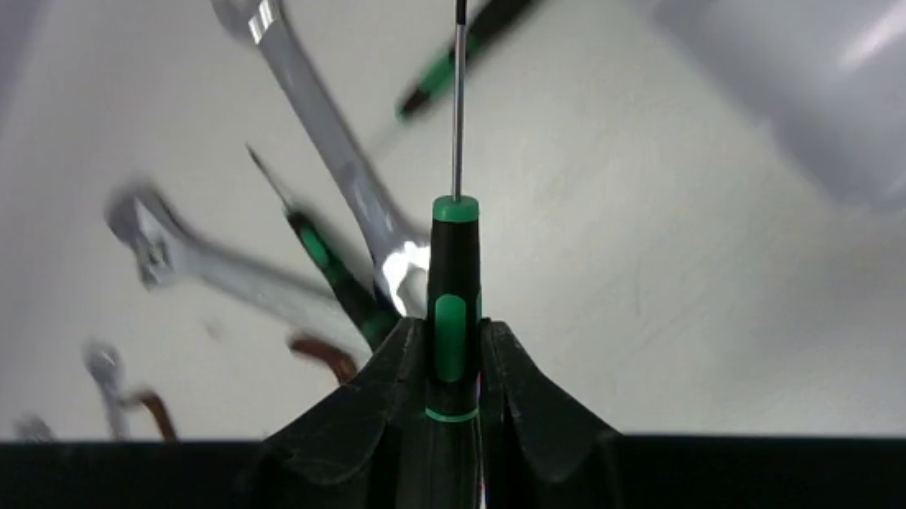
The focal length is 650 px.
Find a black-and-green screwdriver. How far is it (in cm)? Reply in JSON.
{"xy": [451, 398], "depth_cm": 14.1}
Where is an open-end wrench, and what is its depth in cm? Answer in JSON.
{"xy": [314, 117], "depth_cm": 33.7}
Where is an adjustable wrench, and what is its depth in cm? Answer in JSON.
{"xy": [196, 256], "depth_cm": 39.6}
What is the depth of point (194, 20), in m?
0.373
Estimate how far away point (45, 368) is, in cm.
52.8
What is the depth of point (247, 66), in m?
0.358
